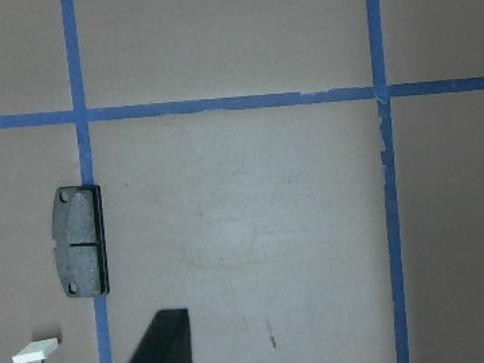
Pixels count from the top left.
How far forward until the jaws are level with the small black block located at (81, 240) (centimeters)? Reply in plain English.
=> The approach-axis offset between the TCP and the small black block located at (81, 240) is 32.2 centimeters.
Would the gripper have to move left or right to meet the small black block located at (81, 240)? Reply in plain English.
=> To grasp the small black block located at (81, 240), the jaws have to slide left.
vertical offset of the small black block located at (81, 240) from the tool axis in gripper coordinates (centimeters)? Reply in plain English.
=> In the gripper's frame, the vertical correction needed to align with the small black block located at (81, 240) is 9.4 centimeters down.
